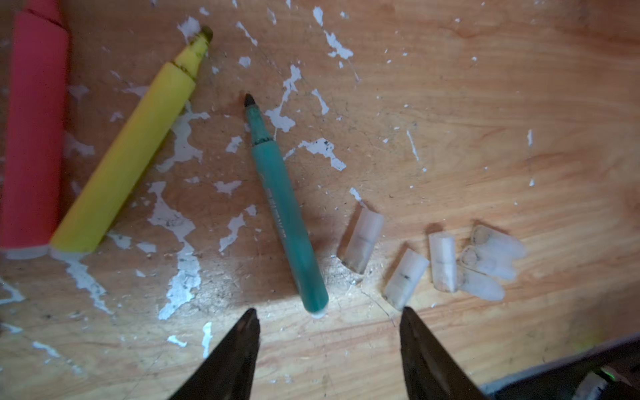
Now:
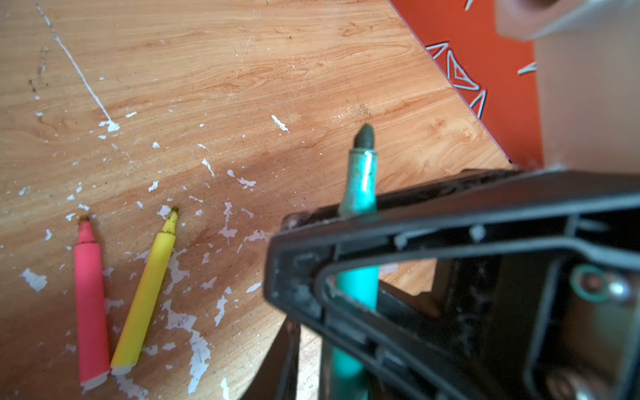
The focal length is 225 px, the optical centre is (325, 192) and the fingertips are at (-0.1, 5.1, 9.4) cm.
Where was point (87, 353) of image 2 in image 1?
[15, 204]
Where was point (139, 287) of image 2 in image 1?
[117, 142]
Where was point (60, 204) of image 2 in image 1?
out of view
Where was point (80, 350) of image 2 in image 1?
[5, 194]
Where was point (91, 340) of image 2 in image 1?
[26, 185]
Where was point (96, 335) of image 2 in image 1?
[35, 184]
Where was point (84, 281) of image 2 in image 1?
[25, 83]
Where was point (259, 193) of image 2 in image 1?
[350, 78]
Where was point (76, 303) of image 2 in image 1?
[9, 113]
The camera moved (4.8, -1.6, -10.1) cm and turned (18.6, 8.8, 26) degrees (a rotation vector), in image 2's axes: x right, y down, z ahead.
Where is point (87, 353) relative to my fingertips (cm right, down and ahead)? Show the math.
Match in image 1: (15, 204)
Lens distortion: small
Without the rotation = (15, 204) rotated by (-18.6, -8.8, -26) degrees = (-134, 532)
Parallax in x = -134 - 87 = -221 px
Pixels from centre = -134 - 325 = -459 px
Depth = (focal length × move right - pixels from centre × move ahead) / parallax = (225 × 4.8 - (-459) × (-10.1)) / (-221) = (1080 - 4635.9) / (-221) = -3555.9 / (-221) = 16.1 cm
Right of the camera ≈ -17.1 cm
Down from the camera ≈ 10.8 cm
Offset = (right, down, depth) - fingertips = (-17.1, 10.8, 16.1) - (-0.1, 5.1, 9.4) = (-17.0, 5.7, 6.7) cm
Between the fingers? no
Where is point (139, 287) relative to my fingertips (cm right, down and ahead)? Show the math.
Match in image 1: (117, 142)
Lens distortion: small
Without the rotation = (117, 142) rotated by (-18.6, -8.8, -26) degrees = (44, 340)
Parallax in x = 44 - 139 = -95 px
Pixels from centre = 44 - 325 = -281 px
Depth = (focal length × move right - pixels from centre × move ahead) / parallax = (225 × 4.8 - (-281) × (-10.1)) / (-95) = (1080 - 2838.1) / (-95) = -1758.1 / (-95) = 18.5 cm
Right of the camera ≈ -15.3 cm
Down from the camera ≈ 7.4 cm
Offset = (right, down, depth) - fingertips = (-15.3, 7.4, 18.5) - (-0.1, 5.1, 9.4) = (-15.2, 2.3, 9.1) cm
Between the fingers? no
